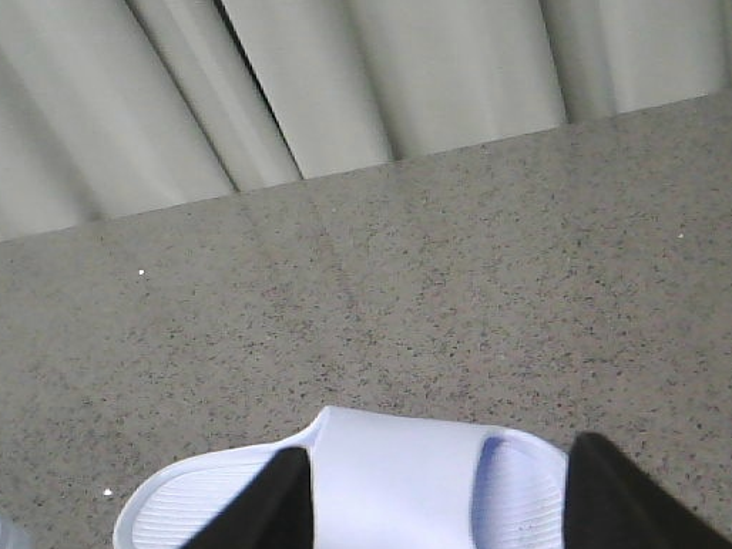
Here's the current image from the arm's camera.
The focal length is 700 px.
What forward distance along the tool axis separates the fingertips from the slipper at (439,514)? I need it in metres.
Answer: In the pointing direction, the distance still to close between the jaws and the slipper at (439,514) is 0.144 metres.
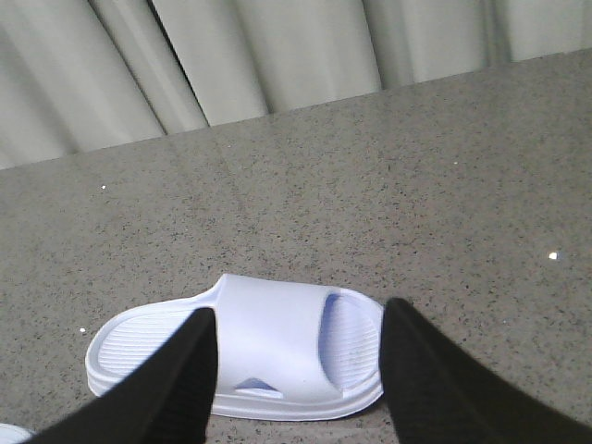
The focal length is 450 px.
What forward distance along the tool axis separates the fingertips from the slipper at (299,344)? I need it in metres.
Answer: In the pointing direction, the distance still to close between the jaws and the slipper at (299,344) is 0.144 metres.
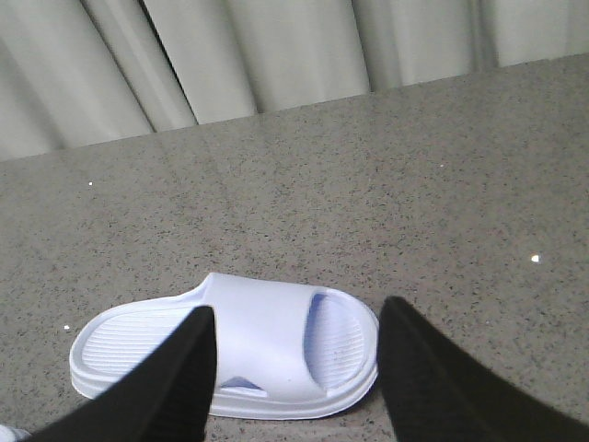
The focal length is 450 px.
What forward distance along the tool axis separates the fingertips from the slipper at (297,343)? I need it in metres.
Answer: In the pointing direction, the distance still to close between the jaws and the slipper at (297,343) is 0.144 metres.
